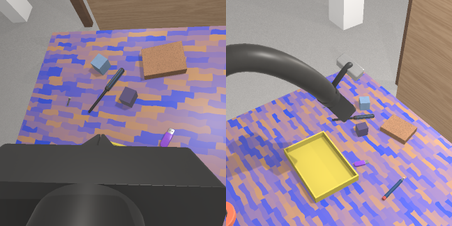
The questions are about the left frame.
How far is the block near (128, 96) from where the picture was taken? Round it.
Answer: Approx. 15 inches
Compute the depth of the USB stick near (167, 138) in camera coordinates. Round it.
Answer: Approx. 14 inches
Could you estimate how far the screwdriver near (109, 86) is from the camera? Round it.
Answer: Approx. 17 inches
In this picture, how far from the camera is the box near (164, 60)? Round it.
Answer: Approx. 16 inches
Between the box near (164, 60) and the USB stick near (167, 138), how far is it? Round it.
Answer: Approx. 7 inches
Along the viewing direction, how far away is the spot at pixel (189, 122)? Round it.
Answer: Approx. 14 inches
